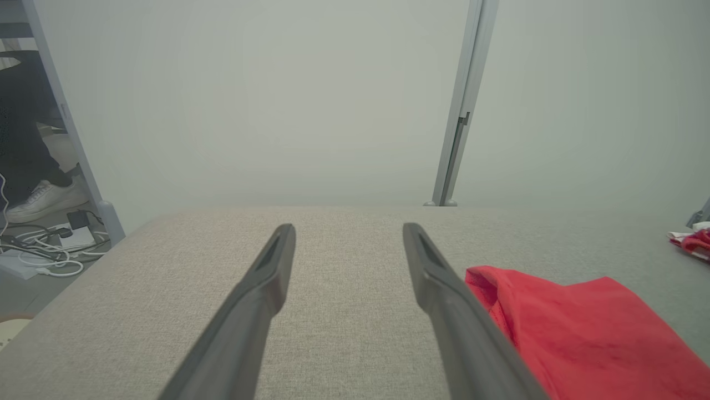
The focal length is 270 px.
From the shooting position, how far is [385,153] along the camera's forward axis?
763 millimetres

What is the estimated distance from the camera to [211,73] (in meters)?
0.640

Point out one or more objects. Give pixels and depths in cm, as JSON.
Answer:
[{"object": "red garment", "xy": [588, 328], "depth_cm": 21.8}]

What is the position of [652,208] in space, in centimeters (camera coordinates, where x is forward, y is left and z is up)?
(90.9, -105.7, 1.1)

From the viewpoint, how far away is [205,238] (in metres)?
0.397

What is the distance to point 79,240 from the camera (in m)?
1.002

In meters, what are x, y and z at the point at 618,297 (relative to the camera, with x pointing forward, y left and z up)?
(0.250, -0.255, -0.083)

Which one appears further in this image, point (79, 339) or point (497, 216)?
point (497, 216)

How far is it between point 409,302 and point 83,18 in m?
0.890

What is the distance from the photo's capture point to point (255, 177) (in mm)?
767

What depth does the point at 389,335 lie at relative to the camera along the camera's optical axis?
0.256 meters

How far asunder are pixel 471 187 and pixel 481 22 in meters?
0.434

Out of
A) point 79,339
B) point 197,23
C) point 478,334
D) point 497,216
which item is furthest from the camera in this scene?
point 197,23

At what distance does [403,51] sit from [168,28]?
543 millimetres

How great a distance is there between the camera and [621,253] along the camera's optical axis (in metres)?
0.398

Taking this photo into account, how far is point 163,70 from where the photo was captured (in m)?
0.626

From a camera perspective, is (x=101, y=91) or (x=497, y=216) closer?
(x=497, y=216)

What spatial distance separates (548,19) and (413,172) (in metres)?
0.492
